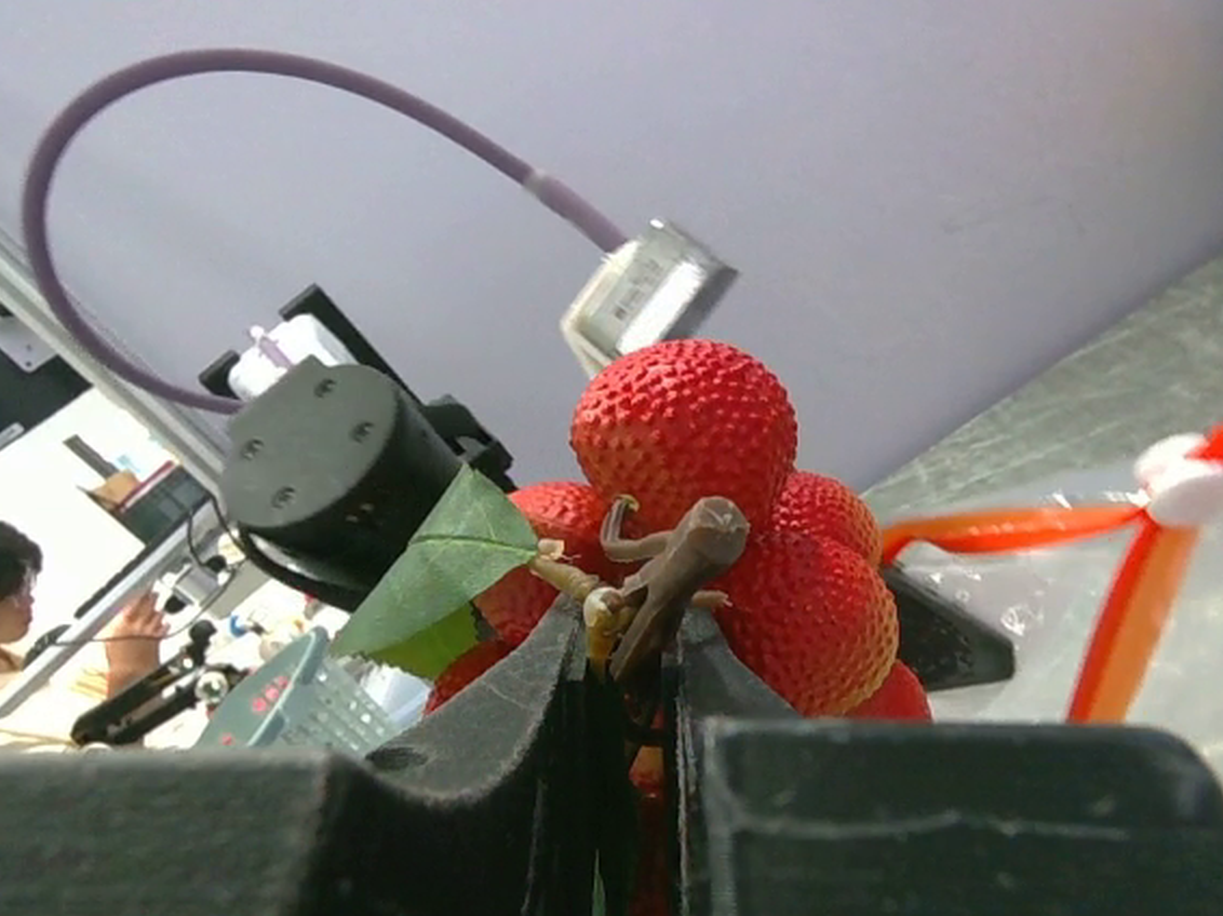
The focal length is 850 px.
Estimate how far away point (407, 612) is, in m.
0.135
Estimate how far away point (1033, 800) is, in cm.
3.3
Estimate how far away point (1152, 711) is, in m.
0.428
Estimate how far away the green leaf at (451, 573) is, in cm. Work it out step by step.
Actual size: about 3.0 cm
Opposite edges: (395, 649), (507, 498)
Size in the image = sqrt((507 - 395)^2 + (649 - 498)^2) = 188 px
Depth = focal length * actual size / size in the image = 850 * 3.0 / 188 = 13.6 cm
